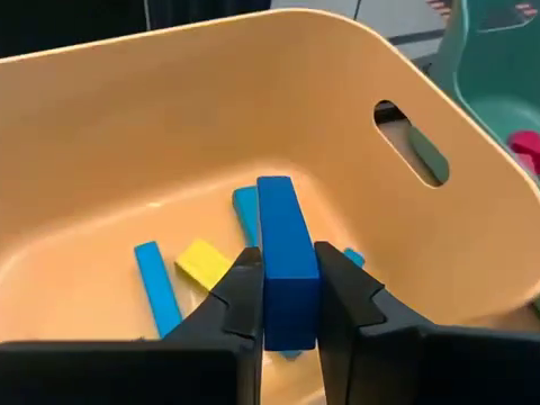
A gripper closing on the long blue block needs an opening of about 1.3 cm.
